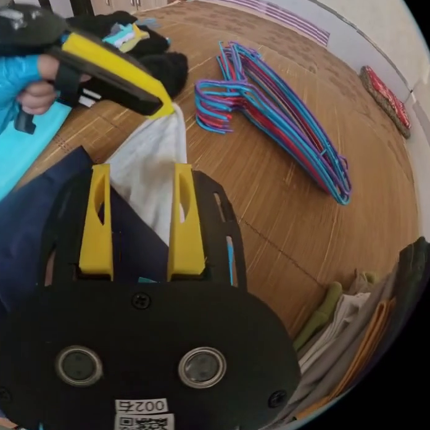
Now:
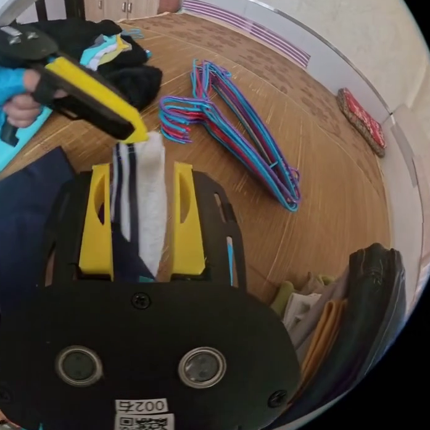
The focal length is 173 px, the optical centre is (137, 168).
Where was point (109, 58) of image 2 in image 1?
[128, 47]
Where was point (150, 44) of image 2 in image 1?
[168, 31]
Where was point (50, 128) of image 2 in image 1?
[71, 127]
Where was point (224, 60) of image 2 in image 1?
[248, 42]
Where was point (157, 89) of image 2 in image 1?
[185, 75]
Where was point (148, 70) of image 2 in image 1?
[172, 56]
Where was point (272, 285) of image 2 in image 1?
[321, 287]
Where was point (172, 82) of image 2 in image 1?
[199, 68]
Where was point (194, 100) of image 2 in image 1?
[232, 83]
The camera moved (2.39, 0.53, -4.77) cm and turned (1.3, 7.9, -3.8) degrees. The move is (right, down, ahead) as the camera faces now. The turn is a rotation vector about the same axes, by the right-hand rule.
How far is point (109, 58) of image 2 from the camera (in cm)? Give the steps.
In image 1: (128, 47)
Lens distortion: too large to triangulate
Depth by eye ≈ 46.7 cm
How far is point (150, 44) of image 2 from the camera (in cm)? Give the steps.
In image 1: (168, 31)
Lens distortion: too large to triangulate
Depth by eye ≈ 73.4 cm
